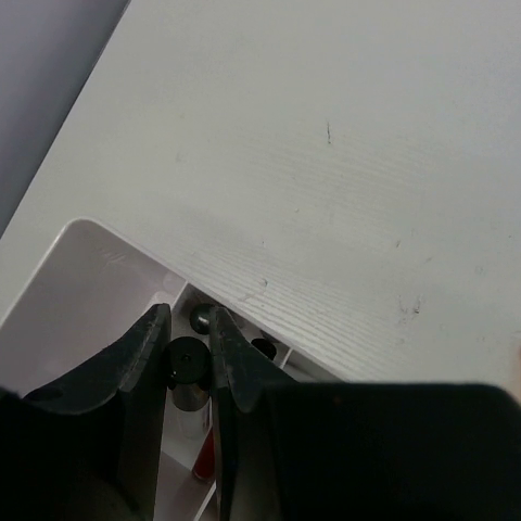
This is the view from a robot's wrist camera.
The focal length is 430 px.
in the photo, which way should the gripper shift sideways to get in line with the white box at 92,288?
Left.
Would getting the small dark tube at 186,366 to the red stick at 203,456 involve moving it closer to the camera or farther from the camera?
Farther.
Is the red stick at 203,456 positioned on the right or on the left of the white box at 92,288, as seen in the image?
Right.
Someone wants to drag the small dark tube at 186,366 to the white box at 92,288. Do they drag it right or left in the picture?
Left.
